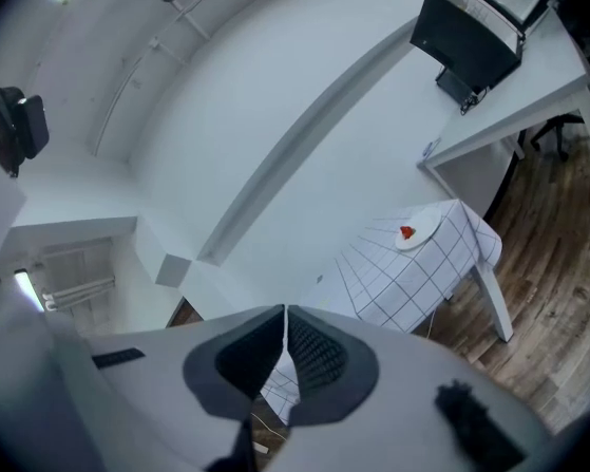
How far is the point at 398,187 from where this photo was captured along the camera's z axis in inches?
34.81

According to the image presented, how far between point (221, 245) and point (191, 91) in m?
1.453

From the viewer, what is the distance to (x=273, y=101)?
83.8 centimetres

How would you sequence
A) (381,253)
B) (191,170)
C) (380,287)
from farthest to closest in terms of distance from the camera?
(191,170)
(381,253)
(380,287)

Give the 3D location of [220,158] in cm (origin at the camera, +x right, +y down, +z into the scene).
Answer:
(-52.4, -53.7, 97.3)

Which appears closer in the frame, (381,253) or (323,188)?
(381,253)

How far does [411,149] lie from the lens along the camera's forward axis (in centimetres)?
82.6

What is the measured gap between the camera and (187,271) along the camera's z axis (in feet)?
3.746

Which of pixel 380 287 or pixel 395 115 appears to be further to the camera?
pixel 395 115

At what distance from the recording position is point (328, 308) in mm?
510

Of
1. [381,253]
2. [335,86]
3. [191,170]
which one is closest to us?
[381,253]

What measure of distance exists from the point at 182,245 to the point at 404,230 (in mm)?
1442

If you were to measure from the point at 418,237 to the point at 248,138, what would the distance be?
1.051 metres

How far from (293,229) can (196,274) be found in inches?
33.14

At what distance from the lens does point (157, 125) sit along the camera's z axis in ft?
3.498

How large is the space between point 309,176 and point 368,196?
39.7 centimetres

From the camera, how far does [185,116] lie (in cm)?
99.6

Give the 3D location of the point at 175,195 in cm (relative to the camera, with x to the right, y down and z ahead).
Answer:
(-99.0, -32.3, 110.1)

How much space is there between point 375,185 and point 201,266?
4.505 feet

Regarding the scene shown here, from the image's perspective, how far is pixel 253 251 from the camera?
1.144 meters

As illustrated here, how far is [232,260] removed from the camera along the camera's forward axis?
3.912 feet

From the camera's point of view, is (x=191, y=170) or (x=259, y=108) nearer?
(x=259, y=108)

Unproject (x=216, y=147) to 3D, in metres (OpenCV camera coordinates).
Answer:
(-0.558, -0.633, 0.967)
